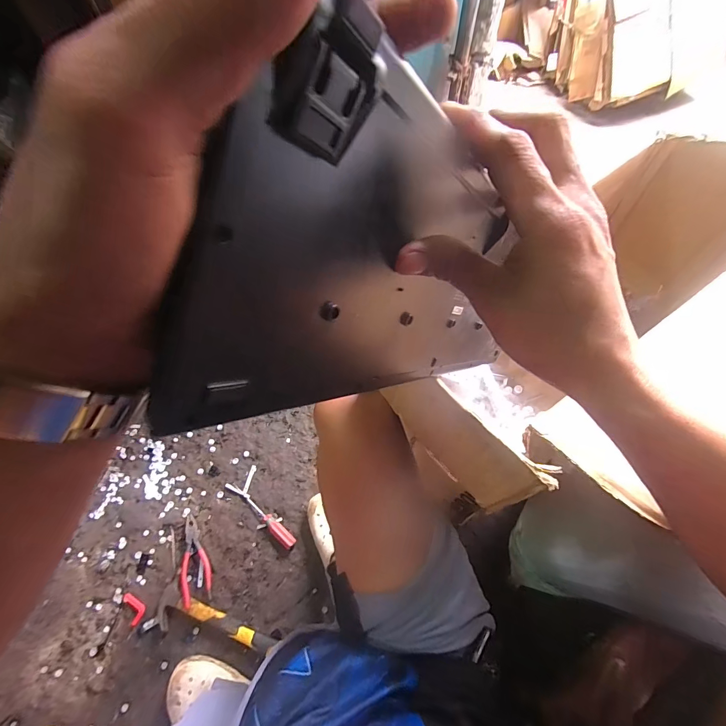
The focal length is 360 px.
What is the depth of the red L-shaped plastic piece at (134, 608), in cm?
72.0
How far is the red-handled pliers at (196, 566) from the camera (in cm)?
75.8
